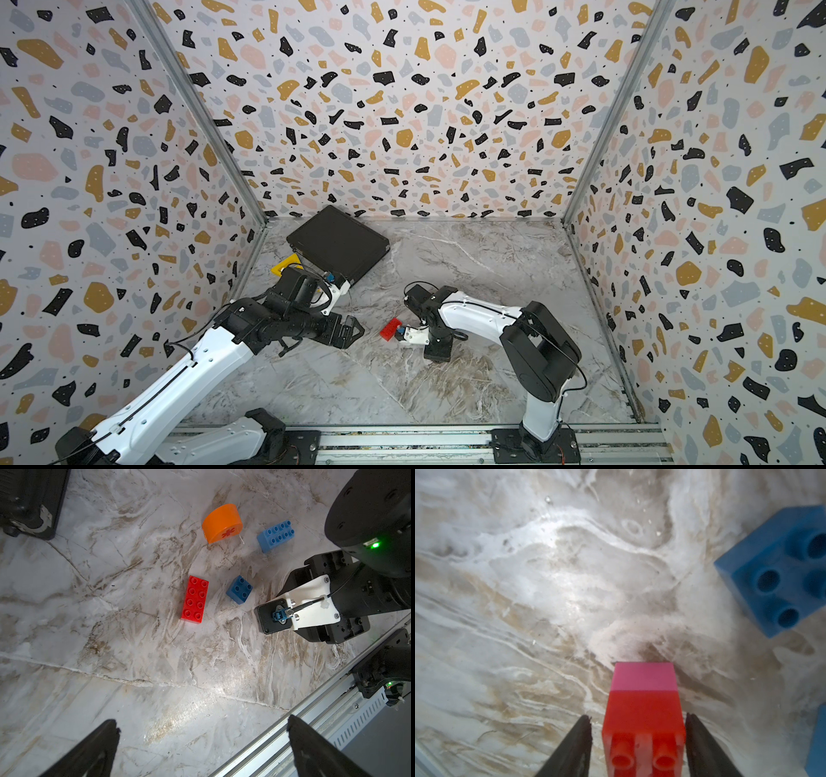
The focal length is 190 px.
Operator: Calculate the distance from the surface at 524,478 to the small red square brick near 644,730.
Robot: 0.101 m
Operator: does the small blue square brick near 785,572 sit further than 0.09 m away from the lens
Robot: no
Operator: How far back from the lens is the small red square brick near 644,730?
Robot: 0.076 m
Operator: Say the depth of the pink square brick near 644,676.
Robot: 0.097 m
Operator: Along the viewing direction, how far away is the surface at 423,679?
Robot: 0.130 m
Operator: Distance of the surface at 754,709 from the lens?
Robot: 0.112 m
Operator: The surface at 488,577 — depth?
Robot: 0.095 m
